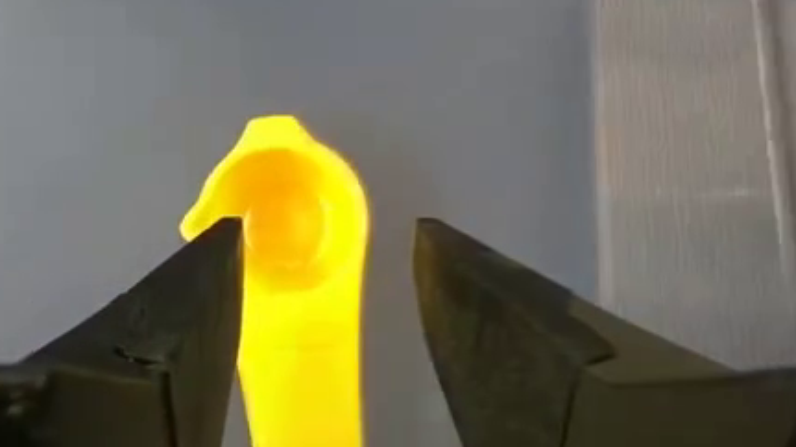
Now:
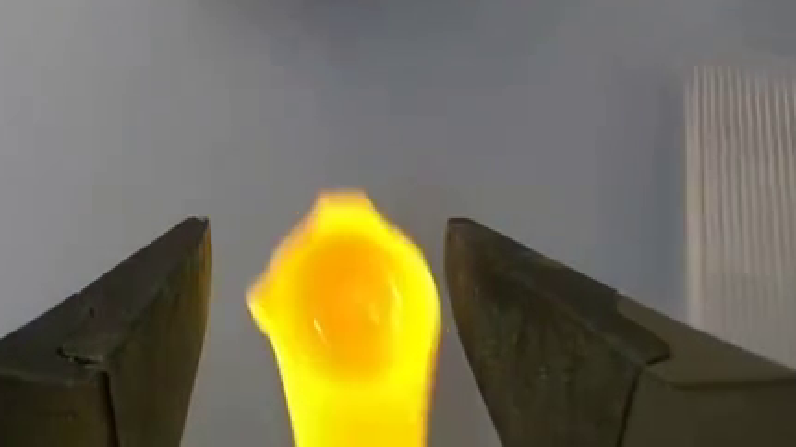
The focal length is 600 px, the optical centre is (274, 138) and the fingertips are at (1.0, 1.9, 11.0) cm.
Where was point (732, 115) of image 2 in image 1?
[630, 27]
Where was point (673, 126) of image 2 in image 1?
[578, 42]
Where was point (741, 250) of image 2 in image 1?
[642, 160]
